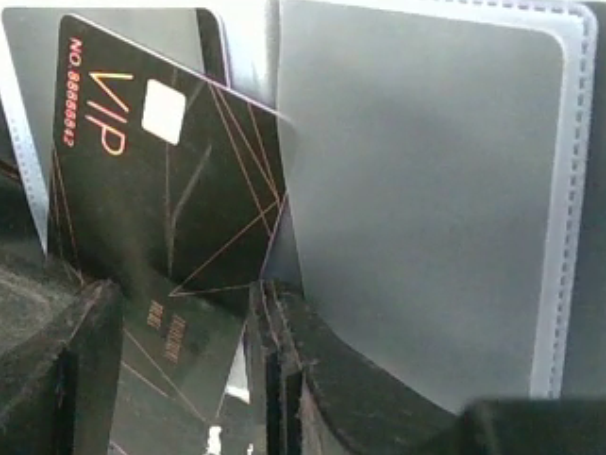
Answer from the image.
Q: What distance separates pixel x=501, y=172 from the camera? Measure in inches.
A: I'd estimate 4.3 in.
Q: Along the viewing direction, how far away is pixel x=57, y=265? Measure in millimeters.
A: Looks like 172 mm.
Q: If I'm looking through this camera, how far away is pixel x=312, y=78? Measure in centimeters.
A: Pixel x=312, y=78 sits about 12.0 cm away.
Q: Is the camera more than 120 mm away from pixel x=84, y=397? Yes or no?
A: no
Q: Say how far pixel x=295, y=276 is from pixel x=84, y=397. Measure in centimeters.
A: Straight line: 5.4 cm.
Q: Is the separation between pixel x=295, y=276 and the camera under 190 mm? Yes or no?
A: yes
